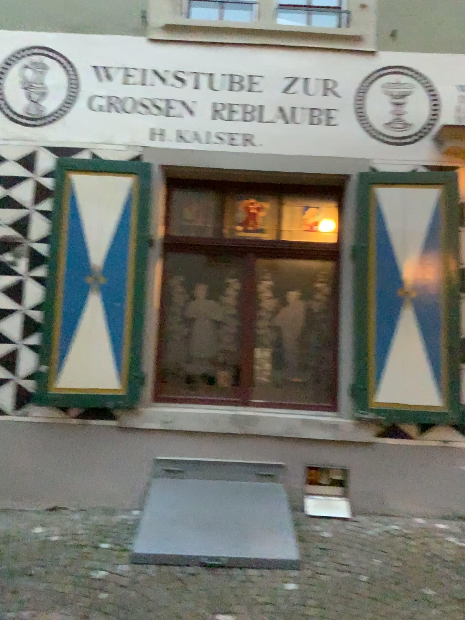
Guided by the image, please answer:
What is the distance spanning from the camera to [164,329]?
422 centimetres

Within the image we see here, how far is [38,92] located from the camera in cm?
426

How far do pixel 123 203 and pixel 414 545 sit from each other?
10.3 feet

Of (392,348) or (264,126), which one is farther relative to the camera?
(264,126)

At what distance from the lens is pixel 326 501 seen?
148 inches

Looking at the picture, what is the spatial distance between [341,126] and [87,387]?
9.38 feet

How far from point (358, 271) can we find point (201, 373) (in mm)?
1479

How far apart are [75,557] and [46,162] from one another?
2894 millimetres

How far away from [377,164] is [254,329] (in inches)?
64.7

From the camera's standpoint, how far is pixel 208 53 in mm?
4273

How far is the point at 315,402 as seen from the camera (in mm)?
4109

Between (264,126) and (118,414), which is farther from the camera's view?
(264,126)

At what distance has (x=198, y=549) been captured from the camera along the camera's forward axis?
3.00 m

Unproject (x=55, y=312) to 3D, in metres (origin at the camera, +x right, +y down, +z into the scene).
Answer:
(-1.34, 0.07, 3.95)

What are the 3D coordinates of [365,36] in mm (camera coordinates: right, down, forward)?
(1104, -2198, 4270)

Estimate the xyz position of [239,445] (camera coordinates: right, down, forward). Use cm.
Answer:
(6, 106, 385)

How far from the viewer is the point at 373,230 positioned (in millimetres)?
3992

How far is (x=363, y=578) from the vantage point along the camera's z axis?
2850 mm

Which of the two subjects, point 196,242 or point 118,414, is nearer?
point 118,414

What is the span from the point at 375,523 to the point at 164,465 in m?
1.55

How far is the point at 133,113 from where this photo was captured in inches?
166
